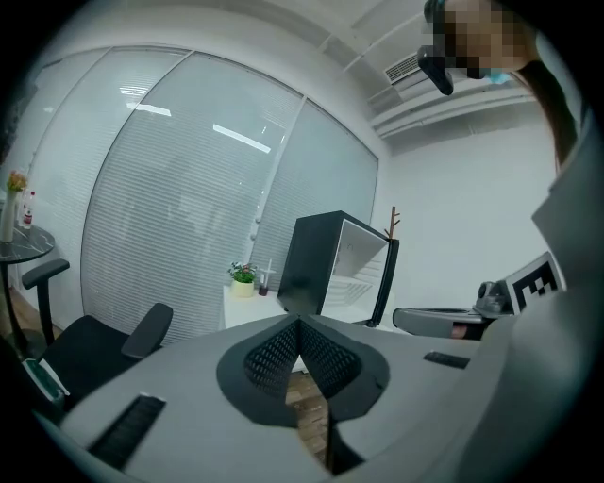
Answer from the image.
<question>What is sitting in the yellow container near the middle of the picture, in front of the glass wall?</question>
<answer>It is a small leafy plant with some reddish flowers.</answer>
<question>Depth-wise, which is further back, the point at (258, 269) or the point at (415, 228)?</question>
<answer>The point at (415, 228)</answer>
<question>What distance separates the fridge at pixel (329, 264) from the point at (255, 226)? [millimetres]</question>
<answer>~543 mm</answer>
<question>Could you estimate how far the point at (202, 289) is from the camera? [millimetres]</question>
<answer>~710 mm</answer>
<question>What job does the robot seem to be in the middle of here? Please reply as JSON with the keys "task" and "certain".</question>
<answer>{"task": "possibly something involving the open mini fridge ahead", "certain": false}</answer>
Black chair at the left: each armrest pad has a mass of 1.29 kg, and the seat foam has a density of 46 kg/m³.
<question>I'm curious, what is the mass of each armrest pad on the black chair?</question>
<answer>Each armrest pad has a mass of 1.29 kg.</answer>
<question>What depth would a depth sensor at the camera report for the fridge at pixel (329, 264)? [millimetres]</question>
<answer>~484 mm</answer>
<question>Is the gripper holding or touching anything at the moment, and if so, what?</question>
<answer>Nothing, it looks empty</answer>
